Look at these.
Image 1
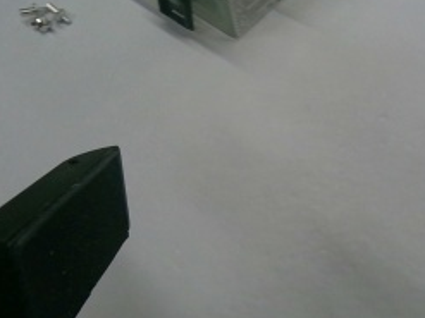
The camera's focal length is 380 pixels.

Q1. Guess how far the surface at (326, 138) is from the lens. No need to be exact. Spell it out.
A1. Seventeen centimetres

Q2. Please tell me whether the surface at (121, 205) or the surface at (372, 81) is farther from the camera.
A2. The surface at (372, 81)

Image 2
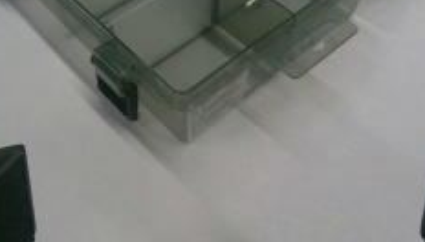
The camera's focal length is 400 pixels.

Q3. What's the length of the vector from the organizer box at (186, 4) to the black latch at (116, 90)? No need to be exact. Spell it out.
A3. Six centimetres

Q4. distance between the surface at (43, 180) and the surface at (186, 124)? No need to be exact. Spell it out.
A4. Seven centimetres

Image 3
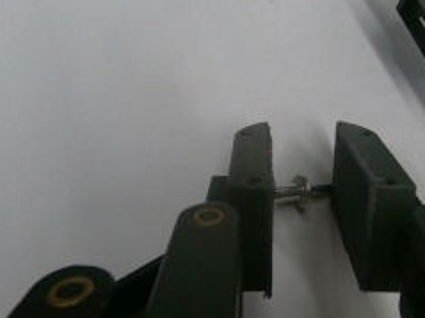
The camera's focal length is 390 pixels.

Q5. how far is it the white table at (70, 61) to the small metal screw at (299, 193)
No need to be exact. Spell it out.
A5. Nine centimetres

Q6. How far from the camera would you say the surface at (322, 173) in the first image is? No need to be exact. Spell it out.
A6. Seventeen centimetres

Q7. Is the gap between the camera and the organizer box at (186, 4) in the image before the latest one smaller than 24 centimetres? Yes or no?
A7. Yes

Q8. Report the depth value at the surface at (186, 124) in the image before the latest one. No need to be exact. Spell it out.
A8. Sixteen centimetres

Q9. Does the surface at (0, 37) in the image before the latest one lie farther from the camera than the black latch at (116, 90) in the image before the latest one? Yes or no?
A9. Yes

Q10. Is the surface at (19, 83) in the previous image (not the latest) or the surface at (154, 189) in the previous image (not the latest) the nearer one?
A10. The surface at (154, 189) in the previous image (not the latest)

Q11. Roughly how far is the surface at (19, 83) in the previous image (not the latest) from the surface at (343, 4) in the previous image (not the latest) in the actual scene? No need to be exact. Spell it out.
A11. Seventeen centimetres

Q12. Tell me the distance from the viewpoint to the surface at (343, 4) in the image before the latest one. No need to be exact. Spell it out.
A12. Twenty centimetres

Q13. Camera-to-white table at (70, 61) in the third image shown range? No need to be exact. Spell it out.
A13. Thirteen centimetres

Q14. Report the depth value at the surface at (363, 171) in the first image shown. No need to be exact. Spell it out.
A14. Sixteen centimetres

